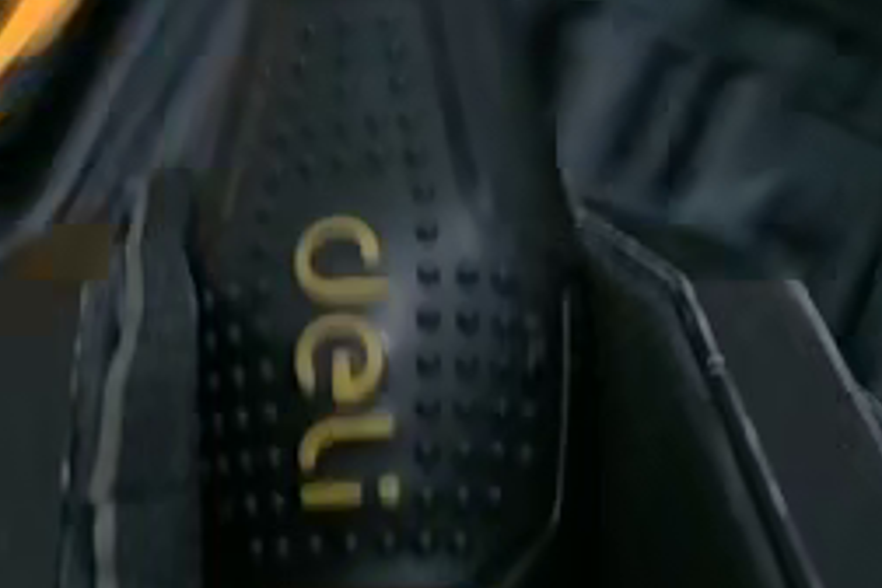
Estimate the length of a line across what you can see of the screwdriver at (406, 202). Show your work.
Actual size ≈ 2.1 cm
Edges: (200, 209), (560, 197)
Size in the image = √((560 − 200)² + (209 − 197)²) = 360 px
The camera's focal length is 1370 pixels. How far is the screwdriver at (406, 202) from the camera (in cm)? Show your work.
Depth = focal length × actual size ÷ size in the image = 1370 × 2.1 ÷ 360 = 8.0 cm
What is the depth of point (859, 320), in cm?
18.0
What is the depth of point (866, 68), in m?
0.192
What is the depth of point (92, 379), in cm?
6.8
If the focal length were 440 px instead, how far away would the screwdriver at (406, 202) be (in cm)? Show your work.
Depth = focal length × actual size ÷ size in the image = 440 × 2.1 ÷ 360 = 2.6 cm
